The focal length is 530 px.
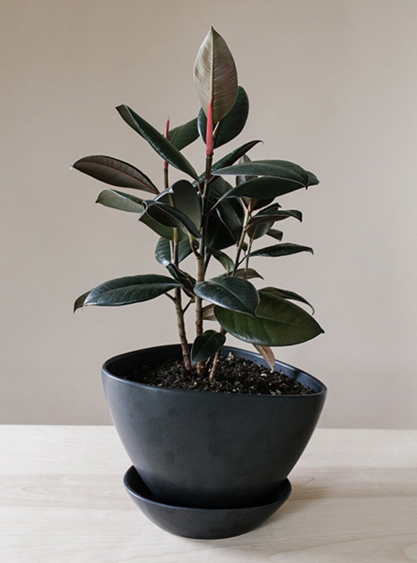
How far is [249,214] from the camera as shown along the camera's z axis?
72 cm

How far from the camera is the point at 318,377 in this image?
2268 millimetres

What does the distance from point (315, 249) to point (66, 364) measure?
3.88ft

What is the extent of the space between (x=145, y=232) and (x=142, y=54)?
0.74 metres

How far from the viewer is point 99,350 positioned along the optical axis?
2.28m

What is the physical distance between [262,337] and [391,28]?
6.85ft

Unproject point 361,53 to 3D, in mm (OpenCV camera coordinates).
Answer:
(644, -956, 2229)

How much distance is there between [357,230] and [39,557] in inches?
76.1

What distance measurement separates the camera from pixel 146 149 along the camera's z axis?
221cm

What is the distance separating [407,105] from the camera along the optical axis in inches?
88.7

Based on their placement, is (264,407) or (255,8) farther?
(255,8)

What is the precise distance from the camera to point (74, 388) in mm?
2291

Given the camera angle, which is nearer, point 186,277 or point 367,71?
point 186,277

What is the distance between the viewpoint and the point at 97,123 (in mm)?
2225

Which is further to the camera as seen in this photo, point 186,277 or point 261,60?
point 261,60

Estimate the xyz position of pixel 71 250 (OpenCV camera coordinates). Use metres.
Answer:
(-0.58, -0.13, 2.25)

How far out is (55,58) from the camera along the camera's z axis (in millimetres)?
2195

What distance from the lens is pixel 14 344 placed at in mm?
2271

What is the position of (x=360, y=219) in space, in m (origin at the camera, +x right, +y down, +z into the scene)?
(0.65, -0.27, 2.28)

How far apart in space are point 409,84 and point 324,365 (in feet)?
4.10

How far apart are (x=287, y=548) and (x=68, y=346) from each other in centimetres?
176
